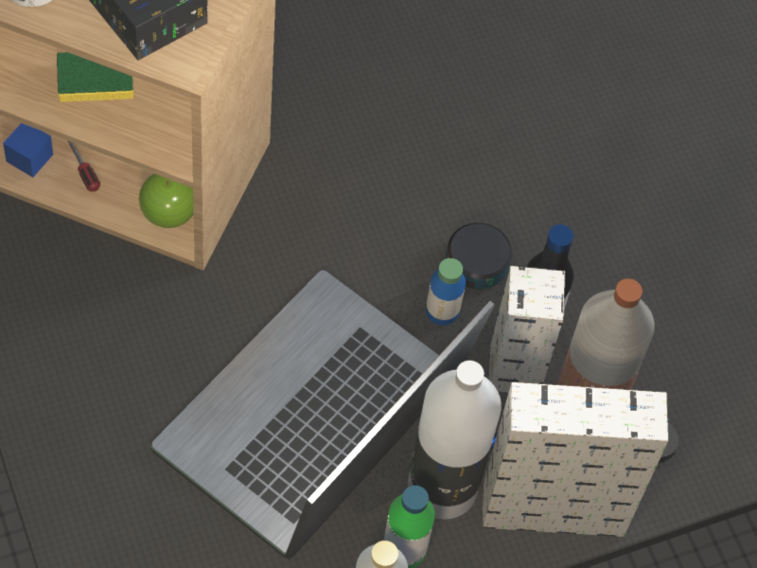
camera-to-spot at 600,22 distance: 285 centimeters.
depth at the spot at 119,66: 227 centimeters.
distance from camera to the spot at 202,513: 244 centimeters.
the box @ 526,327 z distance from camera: 239 centimeters.
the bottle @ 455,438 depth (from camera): 225 centimeters.
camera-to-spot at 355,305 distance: 258 centimeters.
